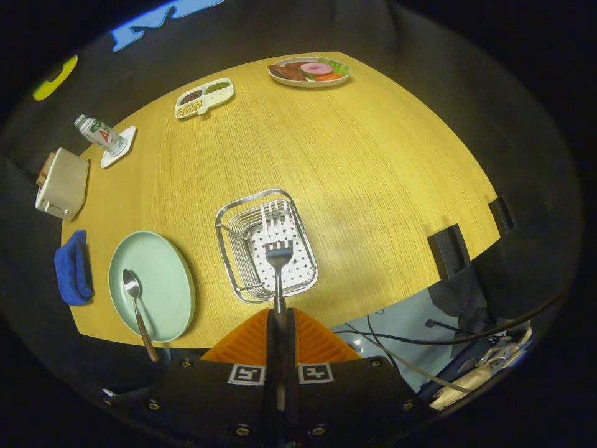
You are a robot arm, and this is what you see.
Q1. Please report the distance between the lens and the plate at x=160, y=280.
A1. 259 mm

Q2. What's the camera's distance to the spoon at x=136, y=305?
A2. 238 mm

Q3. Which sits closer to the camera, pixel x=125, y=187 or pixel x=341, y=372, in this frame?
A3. Pixel x=341, y=372

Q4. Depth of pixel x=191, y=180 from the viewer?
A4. 311 mm

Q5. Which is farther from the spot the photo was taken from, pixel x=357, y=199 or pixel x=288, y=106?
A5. Pixel x=288, y=106

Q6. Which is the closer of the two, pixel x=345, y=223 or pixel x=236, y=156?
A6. Pixel x=345, y=223

